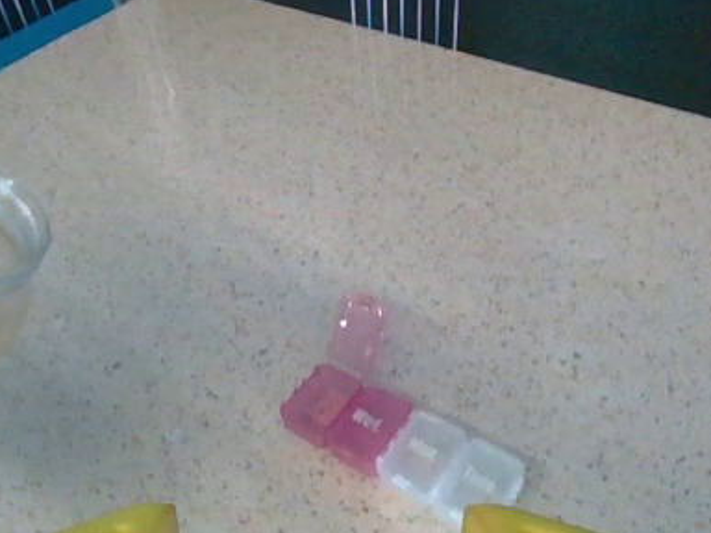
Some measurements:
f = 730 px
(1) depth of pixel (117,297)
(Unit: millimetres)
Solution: 451
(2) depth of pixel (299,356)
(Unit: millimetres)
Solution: 407
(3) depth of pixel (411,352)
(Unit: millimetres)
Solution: 404
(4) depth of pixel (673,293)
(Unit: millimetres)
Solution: 421
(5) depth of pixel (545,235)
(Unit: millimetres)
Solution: 463
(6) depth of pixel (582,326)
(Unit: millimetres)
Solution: 409
